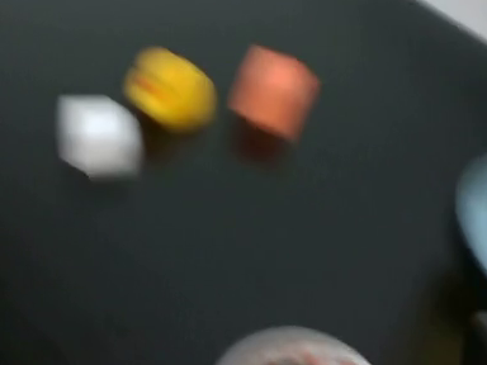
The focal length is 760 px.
To nest the orange cube at (275,89) onto the white cube at (98,131), which horizontal direction must the orange cube at (275,89) move as the camera sees it: left or right? left
In the image, which direction should the white cube at (98,131) be nudged to increase its distance from the orange cube at (275,89), right or left? left
If the tape roll tows the yellow duck behind it, which way is the pair heading in the image, right or left? right
If you spun the picture half a turn, which of the tape roll or the white cube at (98,131) would sit lower in the frame? the white cube
In a left-right mirrored copy of the photo, which side of the tape roll is the yellow duck on, left or right? right
